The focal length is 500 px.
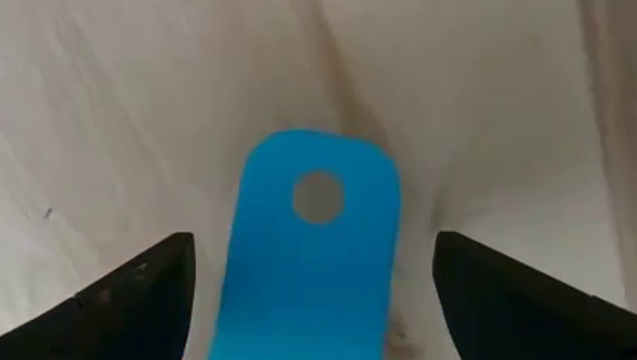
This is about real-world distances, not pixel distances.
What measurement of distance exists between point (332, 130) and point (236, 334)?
0.044 meters

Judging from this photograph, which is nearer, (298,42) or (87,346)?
(87,346)

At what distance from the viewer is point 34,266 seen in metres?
0.140

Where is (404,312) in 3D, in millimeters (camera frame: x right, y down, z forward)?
(21, 33, 126)

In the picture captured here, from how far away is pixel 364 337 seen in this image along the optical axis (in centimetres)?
9.0

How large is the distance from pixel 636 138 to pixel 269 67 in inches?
2.76

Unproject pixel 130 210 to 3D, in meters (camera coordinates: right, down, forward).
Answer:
(-0.048, 0.008, 0.123)

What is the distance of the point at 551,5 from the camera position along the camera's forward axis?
87 millimetres

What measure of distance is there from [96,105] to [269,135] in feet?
0.134

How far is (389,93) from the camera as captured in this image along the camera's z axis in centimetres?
9.9

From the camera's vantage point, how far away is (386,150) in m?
0.105

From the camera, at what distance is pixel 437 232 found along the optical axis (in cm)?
11.3

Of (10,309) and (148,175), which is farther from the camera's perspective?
(10,309)

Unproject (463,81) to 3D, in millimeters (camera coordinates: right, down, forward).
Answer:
(27, -19, 96)

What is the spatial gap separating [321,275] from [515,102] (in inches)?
1.91

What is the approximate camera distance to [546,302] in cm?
7.3

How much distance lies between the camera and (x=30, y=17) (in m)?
0.101

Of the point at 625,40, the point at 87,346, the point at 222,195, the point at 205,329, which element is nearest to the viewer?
the point at 87,346

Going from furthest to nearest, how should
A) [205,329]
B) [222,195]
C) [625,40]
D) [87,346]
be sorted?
1. [205,329]
2. [222,195]
3. [625,40]
4. [87,346]

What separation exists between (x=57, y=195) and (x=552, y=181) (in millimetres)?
116

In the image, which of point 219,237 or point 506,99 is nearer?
point 506,99

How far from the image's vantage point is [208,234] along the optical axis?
0.404 ft

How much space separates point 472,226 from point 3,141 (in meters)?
0.114
